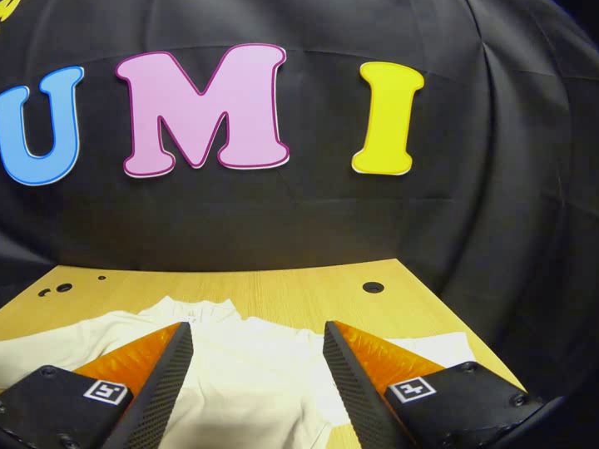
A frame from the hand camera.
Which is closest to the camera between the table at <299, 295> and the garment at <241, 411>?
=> The garment
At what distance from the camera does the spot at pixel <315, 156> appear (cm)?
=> 57.3 centimeters
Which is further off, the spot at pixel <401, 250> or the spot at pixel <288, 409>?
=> The spot at pixel <401, 250>
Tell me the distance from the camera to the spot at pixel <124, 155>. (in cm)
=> 45.2 centimeters
